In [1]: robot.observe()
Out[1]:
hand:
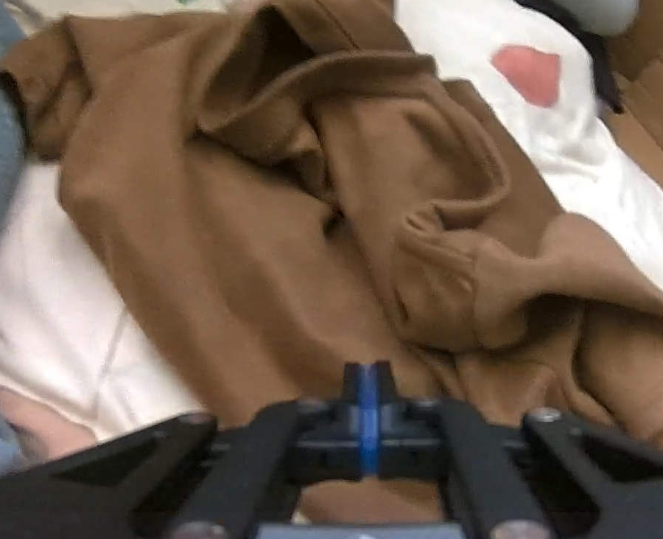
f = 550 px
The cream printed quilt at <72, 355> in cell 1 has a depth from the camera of 20.1 centimetres.
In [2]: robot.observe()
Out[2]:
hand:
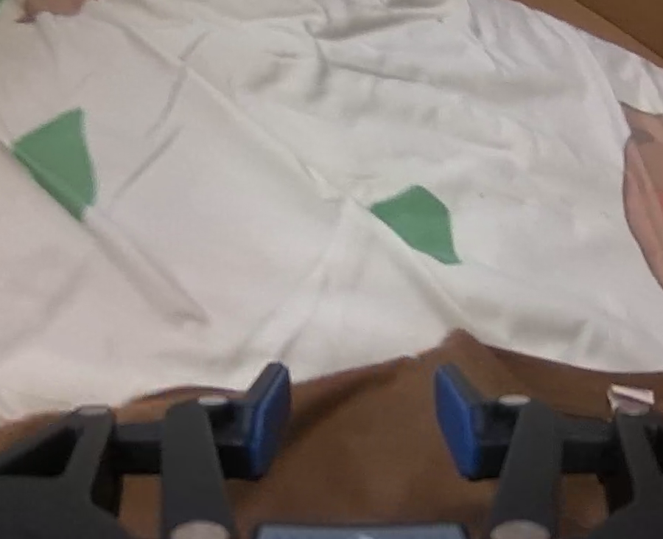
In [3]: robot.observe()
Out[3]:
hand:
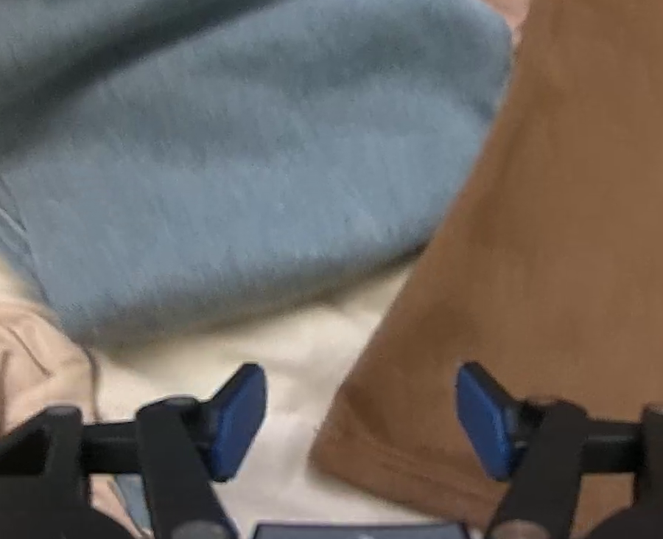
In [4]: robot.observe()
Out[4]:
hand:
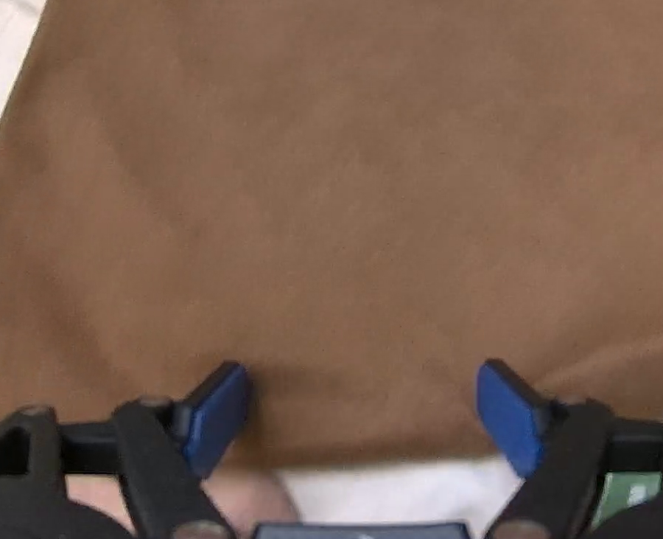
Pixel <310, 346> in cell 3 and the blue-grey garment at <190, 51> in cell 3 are 12.2 centimetres apart.
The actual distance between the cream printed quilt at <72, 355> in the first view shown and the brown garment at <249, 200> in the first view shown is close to 10.0 centimetres.
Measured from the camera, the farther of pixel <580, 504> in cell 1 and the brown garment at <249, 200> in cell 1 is the brown garment at <249, 200> in cell 1.
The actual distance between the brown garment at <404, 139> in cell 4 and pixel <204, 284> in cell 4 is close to 8.3 centimetres.
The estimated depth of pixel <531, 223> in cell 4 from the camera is 16.7 centimetres.
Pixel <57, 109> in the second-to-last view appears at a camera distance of 18.5 centimetres.
